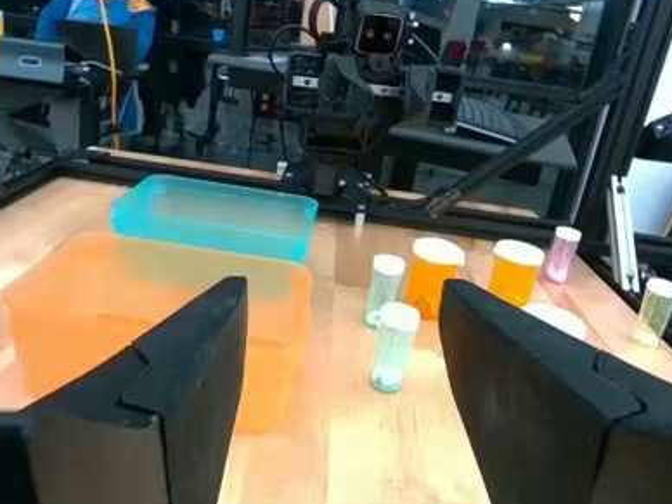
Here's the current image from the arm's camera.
From the jaws, how far left or right is the orange bin at [115, 281]?
15.6 centimeters to the left
Gripper tips nearest to the round white cap at [435, 248] or the small white cap at [400, 317]?
the small white cap
How far forward of the tool tip is the orange bin at [115, 281], along the tool axis?
30.6 centimeters
